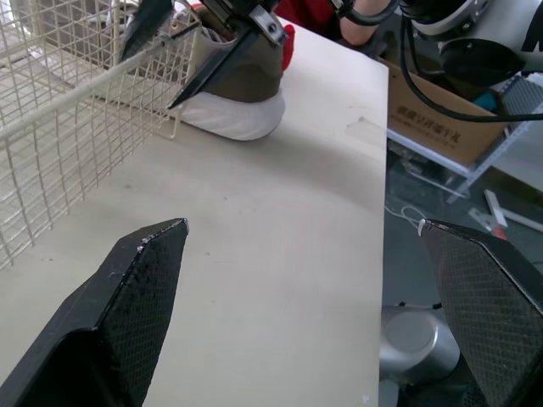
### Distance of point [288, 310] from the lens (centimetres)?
22.6 centimetres

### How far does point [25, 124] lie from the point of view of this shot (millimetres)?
144 millimetres

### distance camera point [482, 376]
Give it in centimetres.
7.2 centimetres

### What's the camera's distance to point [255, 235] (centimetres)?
26.1 centimetres

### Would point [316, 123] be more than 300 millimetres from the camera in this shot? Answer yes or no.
yes

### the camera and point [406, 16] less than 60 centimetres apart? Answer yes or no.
yes

